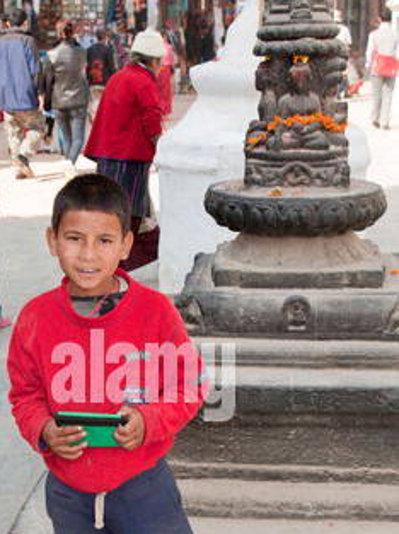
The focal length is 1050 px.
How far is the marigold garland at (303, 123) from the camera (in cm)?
368.7
